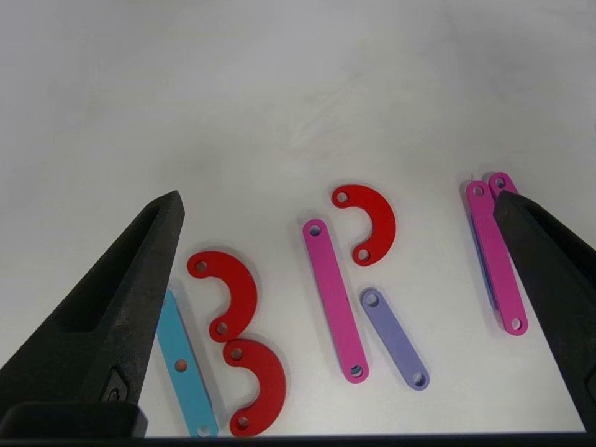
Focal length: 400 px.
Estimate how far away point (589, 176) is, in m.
0.36
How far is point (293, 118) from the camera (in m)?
0.34
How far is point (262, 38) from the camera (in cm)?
35.6
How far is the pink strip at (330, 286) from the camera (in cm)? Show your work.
Actual size ≈ 13.2 cm
Edge pixels: (311, 219), (359, 382)
Size in pixels = √((359 − 311)² + (382 − 219)²) = 170 px
Distance from the camera = focal length × actual size ÷ size in pixels = 400 × 13.2 ÷ 170 = 31.1 cm
